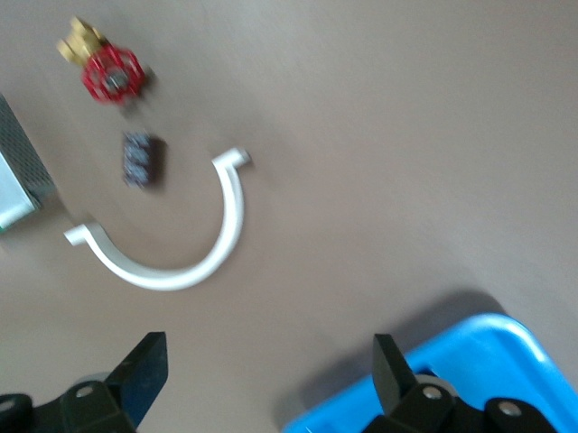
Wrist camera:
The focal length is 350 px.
[request] the camera and the point at <244, 298> less than 70 cm apart? Answer in JSON.
[reply] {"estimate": true}
[request] Work out how far the small dark component is from the camera's viewpoint. Give it in cm. Answer in JSON.
[reply] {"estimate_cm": 31.3}
[request] How far off is the red valve wheel from whoever took this picture (cm)? Answer in JSON.
[reply] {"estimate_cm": 28.9}
[request] Locate a grey box with one point. Answer in JSON.
[reply] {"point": [18, 176]}
